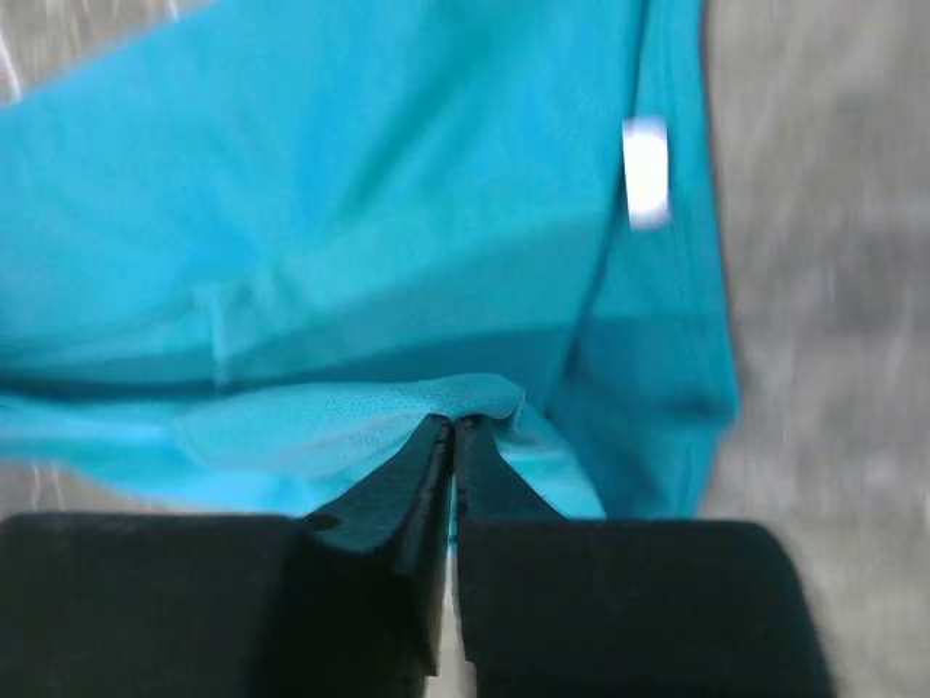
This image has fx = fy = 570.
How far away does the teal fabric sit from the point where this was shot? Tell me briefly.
About 23.2 cm from the camera.
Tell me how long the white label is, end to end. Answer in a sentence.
It's about 3.3 cm long.
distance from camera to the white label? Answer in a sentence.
It's 17.4 cm away.
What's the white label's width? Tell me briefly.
Something like 1.3 cm.
